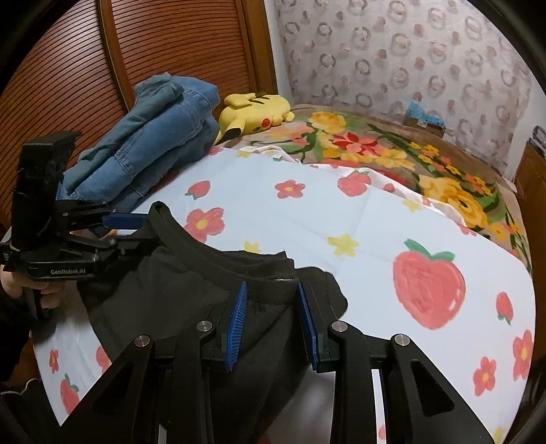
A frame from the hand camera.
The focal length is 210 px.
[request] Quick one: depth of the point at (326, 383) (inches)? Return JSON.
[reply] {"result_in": 4.5}
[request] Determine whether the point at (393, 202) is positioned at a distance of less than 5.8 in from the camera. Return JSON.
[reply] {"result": false}
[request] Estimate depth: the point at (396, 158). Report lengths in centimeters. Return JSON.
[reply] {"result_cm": 75.3}
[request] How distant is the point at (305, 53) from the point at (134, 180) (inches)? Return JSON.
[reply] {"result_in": 80.7}
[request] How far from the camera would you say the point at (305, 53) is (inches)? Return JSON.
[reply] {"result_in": 57.2}
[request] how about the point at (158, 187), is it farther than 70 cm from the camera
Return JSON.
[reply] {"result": false}
